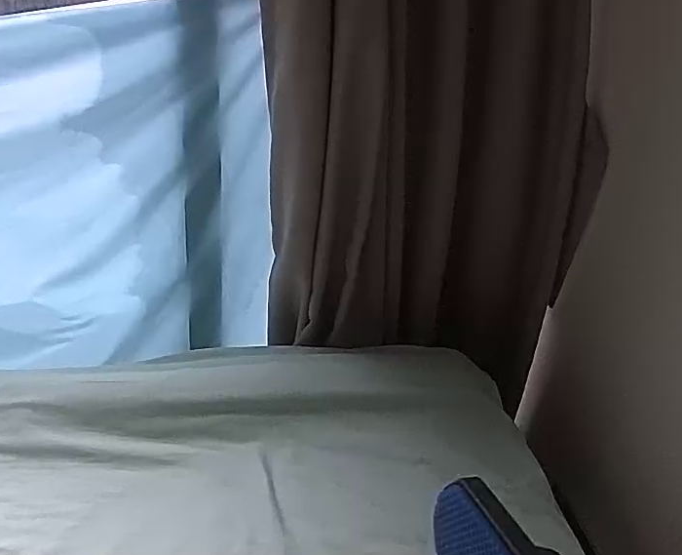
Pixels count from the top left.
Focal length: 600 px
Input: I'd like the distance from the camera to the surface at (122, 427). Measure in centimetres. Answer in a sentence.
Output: The surface at (122, 427) is at a depth of 83.1 centimeters.
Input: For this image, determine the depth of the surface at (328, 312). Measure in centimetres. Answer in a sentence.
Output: The camera sees the surface at (328, 312) at a depth of 103.5 centimeters.
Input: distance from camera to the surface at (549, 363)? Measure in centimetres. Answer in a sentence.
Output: From where the picture was taken, the surface at (549, 363) is about 113.5 centimeters away.
